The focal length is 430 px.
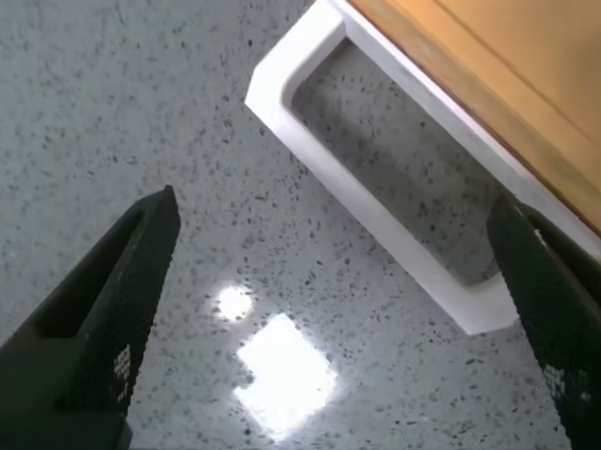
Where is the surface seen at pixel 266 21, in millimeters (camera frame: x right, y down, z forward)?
(-18, -107, 225)

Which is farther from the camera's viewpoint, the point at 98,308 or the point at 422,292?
the point at 422,292

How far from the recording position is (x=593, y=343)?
0.255 ft

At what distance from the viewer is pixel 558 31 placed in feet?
0.425

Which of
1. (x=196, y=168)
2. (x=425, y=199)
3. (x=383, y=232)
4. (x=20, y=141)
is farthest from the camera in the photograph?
(x=20, y=141)

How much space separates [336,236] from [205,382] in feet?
0.349

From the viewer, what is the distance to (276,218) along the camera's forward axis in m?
0.224

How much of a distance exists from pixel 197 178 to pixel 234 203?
2.5 centimetres

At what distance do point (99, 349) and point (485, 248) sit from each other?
0.580ft

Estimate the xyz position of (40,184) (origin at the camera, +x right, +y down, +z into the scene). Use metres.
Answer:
(-0.155, -0.024, 0.253)

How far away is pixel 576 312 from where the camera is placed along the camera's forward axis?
83 millimetres

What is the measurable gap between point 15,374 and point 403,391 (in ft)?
0.596

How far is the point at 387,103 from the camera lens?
8.36 inches

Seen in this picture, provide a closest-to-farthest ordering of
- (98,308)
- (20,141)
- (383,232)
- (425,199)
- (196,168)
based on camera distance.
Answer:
1. (98,308)
2. (383,232)
3. (425,199)
4. (196,168)
5. (20,141)

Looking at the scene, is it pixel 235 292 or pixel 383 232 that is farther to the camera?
pixel 235 292

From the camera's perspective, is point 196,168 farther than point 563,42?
Yes

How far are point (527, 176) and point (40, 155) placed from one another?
257 millimetres

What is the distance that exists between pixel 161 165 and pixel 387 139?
0.123 meters

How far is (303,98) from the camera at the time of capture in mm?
221

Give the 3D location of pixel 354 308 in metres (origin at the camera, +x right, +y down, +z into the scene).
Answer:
(0.027, 0.042, 0.215)

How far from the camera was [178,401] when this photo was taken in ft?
0.771

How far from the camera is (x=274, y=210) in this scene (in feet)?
0.735

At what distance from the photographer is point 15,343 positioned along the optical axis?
0.239 feet
